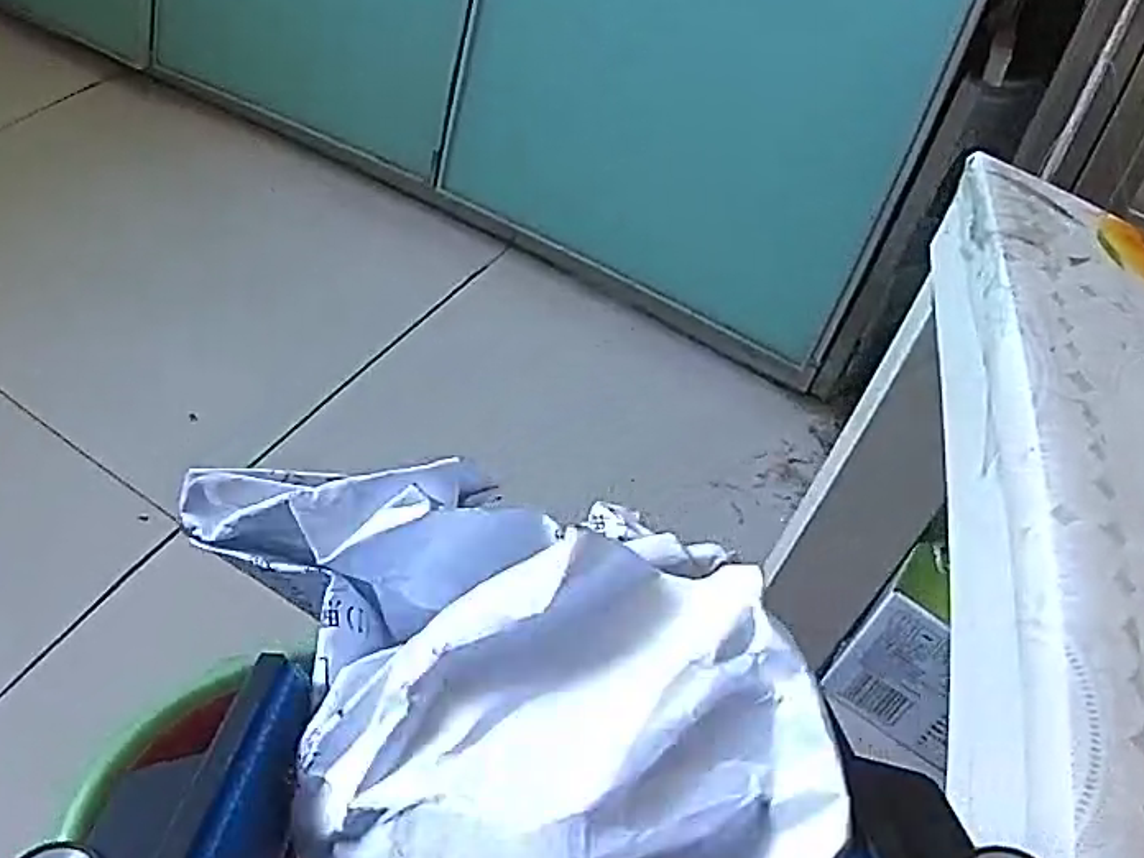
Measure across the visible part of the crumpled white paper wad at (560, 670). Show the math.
Actual size ≈ 4.8 cm
Opposite edges: (298, 760), (764, 602)
Size in the image = √((764 - 298)² + (760 - 602)²) = 492 px
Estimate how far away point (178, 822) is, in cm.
8.1
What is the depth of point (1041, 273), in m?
0.30
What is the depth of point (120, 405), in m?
0.77
